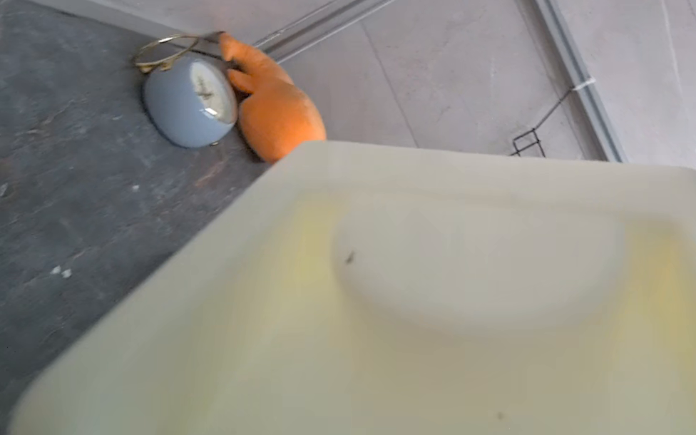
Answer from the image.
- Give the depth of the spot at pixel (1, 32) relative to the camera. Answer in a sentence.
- I'd say 0.425 m.
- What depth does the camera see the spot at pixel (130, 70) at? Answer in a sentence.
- It's 0.538 m away.
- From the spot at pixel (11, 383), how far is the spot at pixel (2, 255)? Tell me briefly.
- Roughly 0.074 m in a straight line.
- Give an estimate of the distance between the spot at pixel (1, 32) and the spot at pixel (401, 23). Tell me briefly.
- Around 0.543 m.
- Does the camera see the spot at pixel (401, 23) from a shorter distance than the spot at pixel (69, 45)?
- no
